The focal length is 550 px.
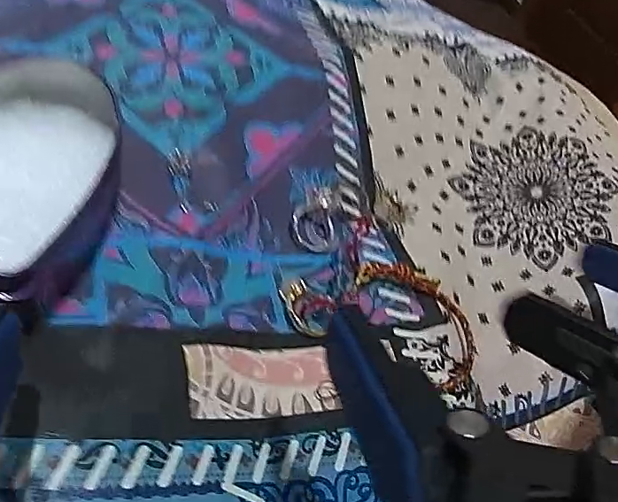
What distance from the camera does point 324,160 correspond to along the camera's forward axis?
26.1cm

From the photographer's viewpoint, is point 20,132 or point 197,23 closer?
point 20,132

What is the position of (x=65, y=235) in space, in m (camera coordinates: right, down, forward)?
(-0.070, -0.004, 0.146)

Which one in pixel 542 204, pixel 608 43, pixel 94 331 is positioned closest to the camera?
pixel 94 331

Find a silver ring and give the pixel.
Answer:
(315, 219)

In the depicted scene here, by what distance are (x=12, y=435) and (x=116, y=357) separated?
0.04 m

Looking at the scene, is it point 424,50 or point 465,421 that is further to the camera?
point 424,50

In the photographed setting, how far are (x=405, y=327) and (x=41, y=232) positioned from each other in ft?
0.48

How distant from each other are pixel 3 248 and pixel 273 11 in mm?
221

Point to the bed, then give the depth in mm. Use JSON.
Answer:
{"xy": [526, 155], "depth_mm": 316}

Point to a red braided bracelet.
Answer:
(424, 314)

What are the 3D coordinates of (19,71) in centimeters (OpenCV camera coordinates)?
(-10.6, -6.7, 17.4)

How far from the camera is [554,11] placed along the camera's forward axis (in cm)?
184.9

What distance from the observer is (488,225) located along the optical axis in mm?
290

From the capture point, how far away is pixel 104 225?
183 millimetres

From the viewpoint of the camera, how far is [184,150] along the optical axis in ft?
0.73

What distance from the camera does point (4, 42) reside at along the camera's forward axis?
0.673ft

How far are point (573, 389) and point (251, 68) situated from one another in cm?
22.3

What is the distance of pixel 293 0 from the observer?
31.8 centimetres

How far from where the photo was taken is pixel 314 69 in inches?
10.80

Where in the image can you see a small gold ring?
(295,296)
